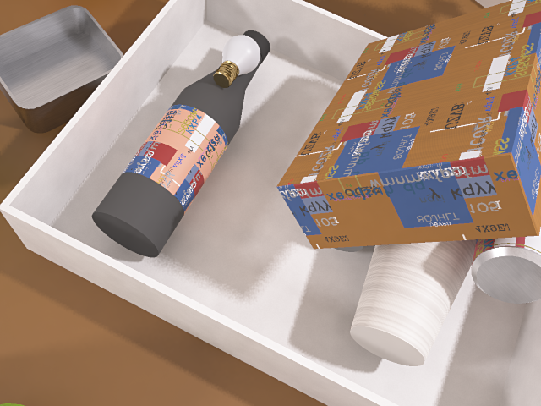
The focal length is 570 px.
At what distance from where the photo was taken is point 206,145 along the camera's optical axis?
46.8 centimetres

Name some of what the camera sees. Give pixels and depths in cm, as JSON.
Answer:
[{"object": "bulb", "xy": [237, 59], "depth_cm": 48.4}, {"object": "cup", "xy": [409, 298], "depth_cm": 40.4}, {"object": "tray", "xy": [55, 66], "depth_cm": 55.0}, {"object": "box", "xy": [429, 138], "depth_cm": 33.5}]

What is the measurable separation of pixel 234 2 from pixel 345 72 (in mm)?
128

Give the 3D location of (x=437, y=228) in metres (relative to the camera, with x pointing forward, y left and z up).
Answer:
(0.342, -0.100, -0.015)

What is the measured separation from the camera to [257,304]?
1.525 ft

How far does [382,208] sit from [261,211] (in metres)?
0.171

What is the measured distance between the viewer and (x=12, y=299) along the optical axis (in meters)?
0.449

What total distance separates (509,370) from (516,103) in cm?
24.3

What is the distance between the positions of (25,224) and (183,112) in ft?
0.496

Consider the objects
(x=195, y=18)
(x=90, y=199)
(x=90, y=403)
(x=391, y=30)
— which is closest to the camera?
(x=90, y=403)

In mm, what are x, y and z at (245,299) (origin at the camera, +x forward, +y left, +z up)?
(465, 20, -79)

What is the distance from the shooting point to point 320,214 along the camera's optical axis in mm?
378

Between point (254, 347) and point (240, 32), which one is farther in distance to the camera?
point (240, 32)

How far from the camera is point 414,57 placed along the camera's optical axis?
435 millimetres

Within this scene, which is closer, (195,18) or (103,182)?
(103,182)

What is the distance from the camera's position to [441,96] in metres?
0.368

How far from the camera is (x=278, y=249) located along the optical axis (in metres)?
0.488

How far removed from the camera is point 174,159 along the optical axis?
0.450m
